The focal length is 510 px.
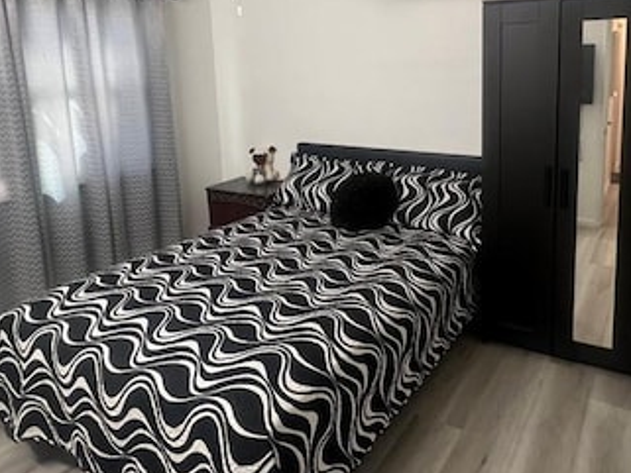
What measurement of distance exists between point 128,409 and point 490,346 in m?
1.78

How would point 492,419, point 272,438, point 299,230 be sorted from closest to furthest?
1. point 272,438
2. point 492,419
3. point 299,230

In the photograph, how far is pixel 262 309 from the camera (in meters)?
2.11

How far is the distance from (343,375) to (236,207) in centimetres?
217

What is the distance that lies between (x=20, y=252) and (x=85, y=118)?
82 centimetres

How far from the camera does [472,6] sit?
273 centimetres

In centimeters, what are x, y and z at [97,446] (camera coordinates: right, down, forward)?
(-68, 65, 199)

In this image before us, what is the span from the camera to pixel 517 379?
249 cm

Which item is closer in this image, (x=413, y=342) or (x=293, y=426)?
(x=293, y=426)

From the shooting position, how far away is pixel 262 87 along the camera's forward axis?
391cm

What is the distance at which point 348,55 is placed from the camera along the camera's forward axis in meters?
3.35

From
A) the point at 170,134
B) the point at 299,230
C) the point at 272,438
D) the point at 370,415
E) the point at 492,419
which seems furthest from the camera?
the point at 170,134

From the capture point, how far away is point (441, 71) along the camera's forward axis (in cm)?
297

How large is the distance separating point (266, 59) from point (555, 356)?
9.18 feet

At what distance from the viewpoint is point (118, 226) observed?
3.64 meters

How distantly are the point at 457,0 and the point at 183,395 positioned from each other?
2455 millimetres

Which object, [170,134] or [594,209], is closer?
[594,209]

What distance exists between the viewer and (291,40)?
3.61m

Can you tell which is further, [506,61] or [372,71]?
[372,71]

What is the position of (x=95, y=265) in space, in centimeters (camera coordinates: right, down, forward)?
(-132, 13, 358)

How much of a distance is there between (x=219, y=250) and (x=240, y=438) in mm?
1296

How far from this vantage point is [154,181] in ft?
12.5

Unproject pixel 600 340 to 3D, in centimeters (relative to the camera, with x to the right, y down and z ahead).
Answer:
(139, 50, 241)
